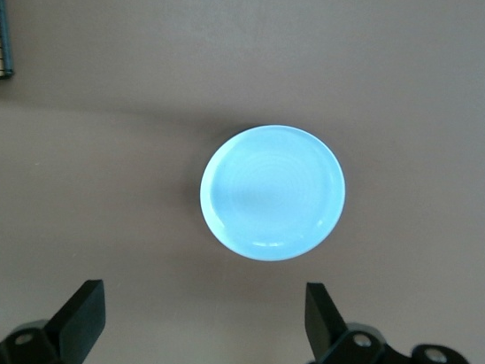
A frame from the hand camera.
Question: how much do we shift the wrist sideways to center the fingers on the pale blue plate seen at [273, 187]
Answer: 6.9 centimeters right.

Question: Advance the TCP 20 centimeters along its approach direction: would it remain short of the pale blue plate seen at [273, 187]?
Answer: Yes.

